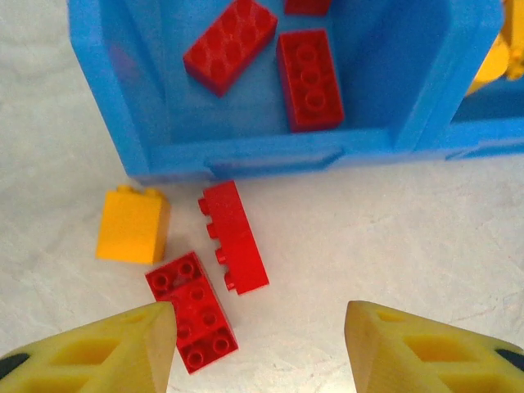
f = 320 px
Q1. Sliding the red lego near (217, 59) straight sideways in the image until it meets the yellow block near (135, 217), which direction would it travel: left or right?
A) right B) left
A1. B

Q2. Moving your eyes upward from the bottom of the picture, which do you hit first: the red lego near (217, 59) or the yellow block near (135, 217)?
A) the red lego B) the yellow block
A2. B

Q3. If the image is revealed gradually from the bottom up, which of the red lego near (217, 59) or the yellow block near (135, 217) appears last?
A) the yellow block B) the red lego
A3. B

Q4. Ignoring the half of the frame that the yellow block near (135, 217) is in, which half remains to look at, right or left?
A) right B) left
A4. A

